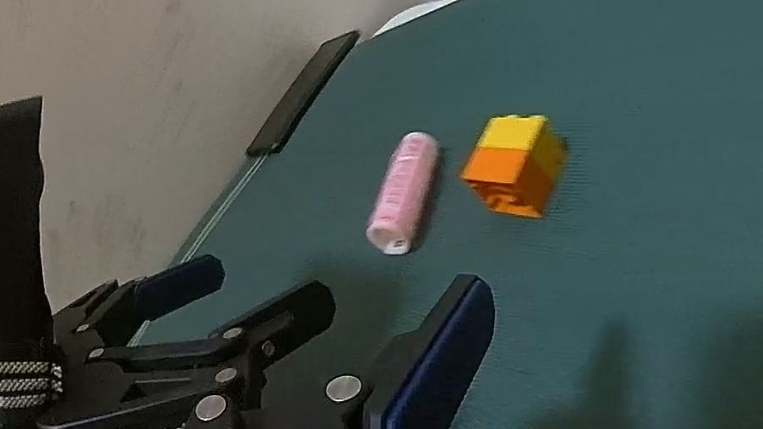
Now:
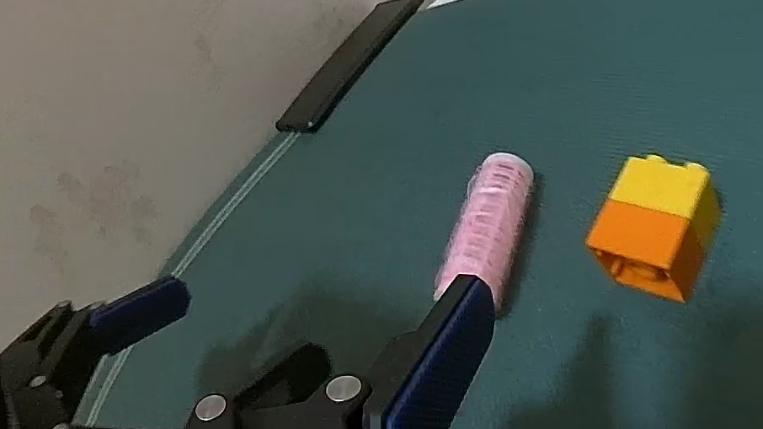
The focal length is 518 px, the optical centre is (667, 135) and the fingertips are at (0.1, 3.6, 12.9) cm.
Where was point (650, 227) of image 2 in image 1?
[502, 160]
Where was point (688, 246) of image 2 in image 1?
[531, 171]
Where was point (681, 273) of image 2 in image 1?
[533, 195]
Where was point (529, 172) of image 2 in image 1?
[435, 145]
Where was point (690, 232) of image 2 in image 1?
[531, 160]
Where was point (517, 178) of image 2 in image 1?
[425, 148]
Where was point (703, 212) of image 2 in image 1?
[543, 148]
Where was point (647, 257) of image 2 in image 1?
[498, 179]
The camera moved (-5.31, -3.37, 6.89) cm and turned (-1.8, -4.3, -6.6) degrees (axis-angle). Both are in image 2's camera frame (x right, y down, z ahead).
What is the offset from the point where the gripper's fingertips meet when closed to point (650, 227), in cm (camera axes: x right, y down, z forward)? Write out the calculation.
Same point in image 1: (502, 160)
Lens distortion: small
Corrected for the turn = (502, 160) rotated by (1.8, 4.3, 6.6) degrees = (543, 127)
Parallax in x = 543 − 650 = -107 px
Pixels from centre = 543 − 667 = -124 px
Depth = (focal length × move right − pixels from centre × move ahead) ÷ parallax = (518 × (-5.31) − (-124) × 6.89) ÷ (-107) = (-2750.58 − (-854.36)) ÷ (-107) = -1896.22 ÷ (-107) = 17.7 cm
Right of the camera = (x − centre x) × depth ÷ focal length = (650 − 667) × 17.7 ÷ 518 = -0.6 cm
Down from the camera = (y − centre y) × depth ÷ focal length = (227 − 135) × 17.7 ÷ 518 = 3.1 cm
From the fingertips = (right, down, depth) − fingertips = (-0.6, 3.1, 17.7) − (0.1, 3.6, 12.9) = (-0.7, -0.5, 4.8) cm
Would the fingertips close on that exact spot? no
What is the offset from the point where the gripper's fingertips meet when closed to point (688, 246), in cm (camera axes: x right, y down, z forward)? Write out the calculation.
Same point in image 1: (531, 171)
Lens distortion: small
Corrected for the turn = (531, 171) rotated by (1.8, 4.3, 6.6) degrees = (570, 141)
Parallax in x = 570 − 688 = -118 px
Pixels from centre = 570 − 667 = -97 px
Depth = (focal length × move right − pixels from centre × move ahead) ÷ parallax = (518 × (-5.31) − (-97) × 6.89) ÷ (-118) = (-2750.58 − (-668.33)) ÷ (-118) = -2082.25 ÷ (-118) = 17.6 cm
Right of the camera = (x − centre x) × depth ÷ focal length = (688 − 667) × 17.6 ÷ 518 = 0.7 cm
Down from the camera = (y − centre y) × depth ÷ focal length = (246 − 135) × 17.6 ÷ 518 = 3.8 cm
From the fingertips = (right, down, depth) − fingertips = (0.7, 3.8, 17.6) − (0.1, 3.6, 12.9) = (0.6, 0.2, 4.7) cm
Would the fingertips close on that exact spot? no
